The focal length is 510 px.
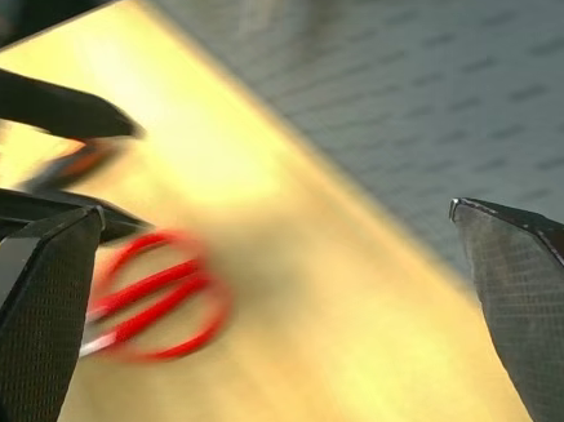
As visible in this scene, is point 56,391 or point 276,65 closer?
point 56,391

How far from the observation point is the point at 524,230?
0.280 ft

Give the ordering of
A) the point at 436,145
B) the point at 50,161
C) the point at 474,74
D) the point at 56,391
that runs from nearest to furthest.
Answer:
the point at 56,391 < the point at 474,74 < the point at 436,145 < the point at 50,161

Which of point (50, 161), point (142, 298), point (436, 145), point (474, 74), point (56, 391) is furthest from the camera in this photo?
point (50, 161)

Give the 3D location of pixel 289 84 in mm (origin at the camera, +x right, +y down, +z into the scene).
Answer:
(5, -93, 369)

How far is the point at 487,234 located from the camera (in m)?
0.097

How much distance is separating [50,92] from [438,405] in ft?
0.876

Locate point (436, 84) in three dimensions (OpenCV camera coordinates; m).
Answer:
(0.076, -0.063, 0.255)

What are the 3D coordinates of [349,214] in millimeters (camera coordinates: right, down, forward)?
(48, 3, 375)

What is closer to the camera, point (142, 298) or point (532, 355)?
point (532, 355)

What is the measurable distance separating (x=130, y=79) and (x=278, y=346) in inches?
11.40

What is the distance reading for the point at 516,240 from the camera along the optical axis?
0.286 feet

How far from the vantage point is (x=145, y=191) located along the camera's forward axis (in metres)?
0.385

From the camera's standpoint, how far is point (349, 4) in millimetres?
269

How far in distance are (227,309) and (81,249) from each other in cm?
24.7

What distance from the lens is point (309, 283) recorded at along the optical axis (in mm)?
343

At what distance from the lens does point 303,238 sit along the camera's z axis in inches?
14.30

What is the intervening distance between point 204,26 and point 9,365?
41.1cm

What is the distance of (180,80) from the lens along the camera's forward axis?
0.463 meters

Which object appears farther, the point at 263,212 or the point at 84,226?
the point at 263,212

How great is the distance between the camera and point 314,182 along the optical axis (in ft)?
1.282

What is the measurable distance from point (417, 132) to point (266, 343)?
0.508ft

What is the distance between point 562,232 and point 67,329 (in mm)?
81
